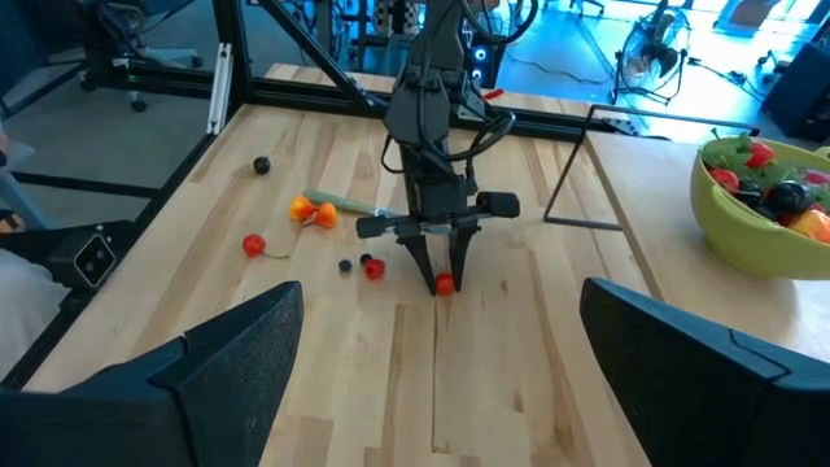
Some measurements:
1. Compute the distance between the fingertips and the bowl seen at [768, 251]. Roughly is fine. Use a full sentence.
Measured from the fingertips, the bowl is 31 centimeters away.
